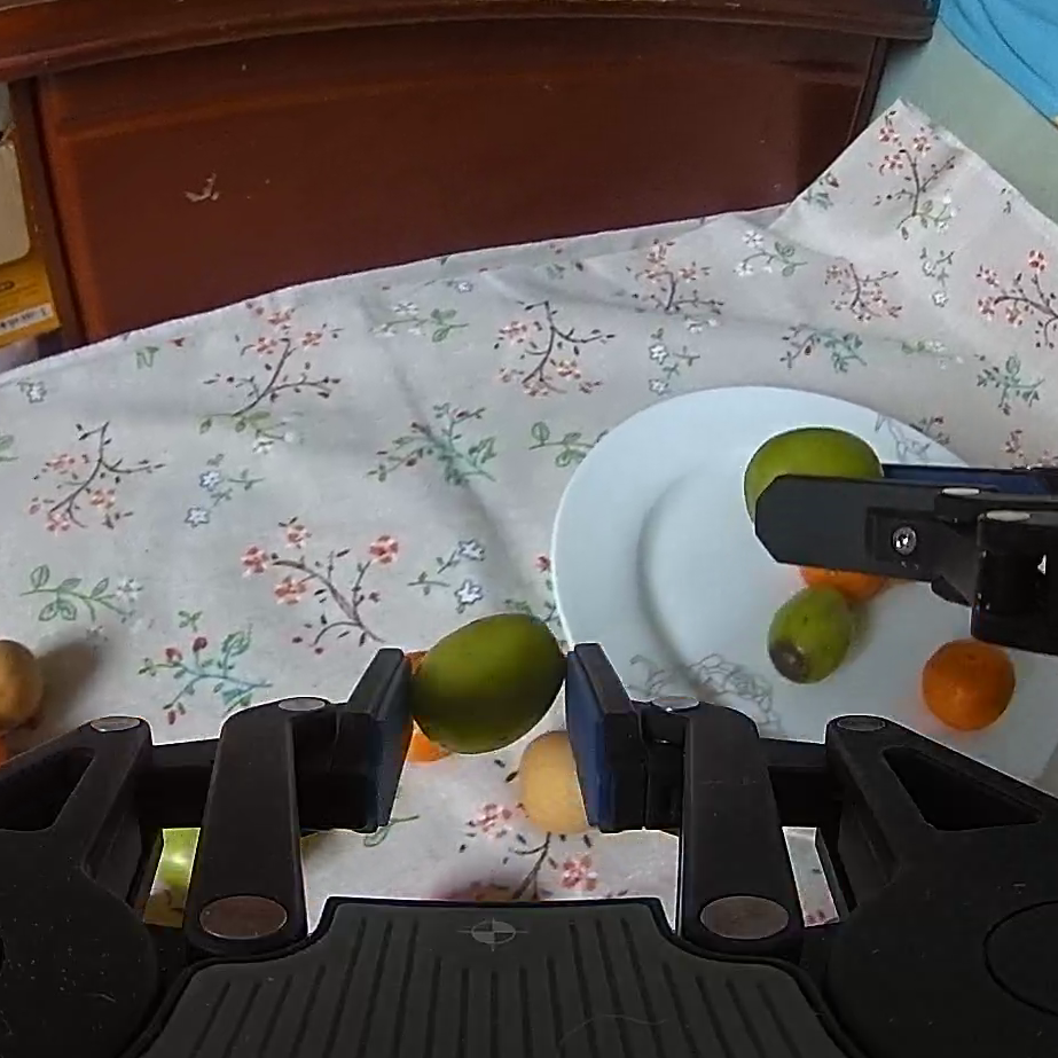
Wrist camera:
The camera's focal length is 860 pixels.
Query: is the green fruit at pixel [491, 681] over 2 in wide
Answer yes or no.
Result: No.
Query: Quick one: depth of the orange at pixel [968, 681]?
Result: 9.5 in.
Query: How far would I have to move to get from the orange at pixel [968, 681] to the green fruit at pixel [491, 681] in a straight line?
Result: 7.4 in.
